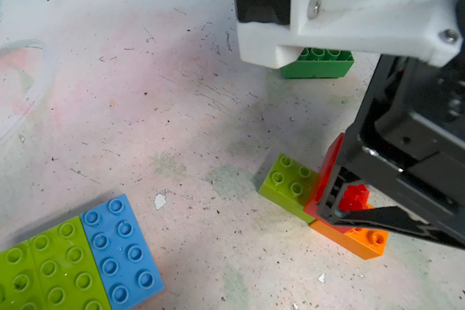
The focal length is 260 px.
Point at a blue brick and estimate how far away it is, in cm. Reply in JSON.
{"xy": [131, 278], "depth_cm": 15.6}
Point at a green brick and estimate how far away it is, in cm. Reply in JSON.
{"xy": [290, 180], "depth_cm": 20.3}
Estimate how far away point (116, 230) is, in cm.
16.7
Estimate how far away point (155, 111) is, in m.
0.248
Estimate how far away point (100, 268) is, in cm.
15.7
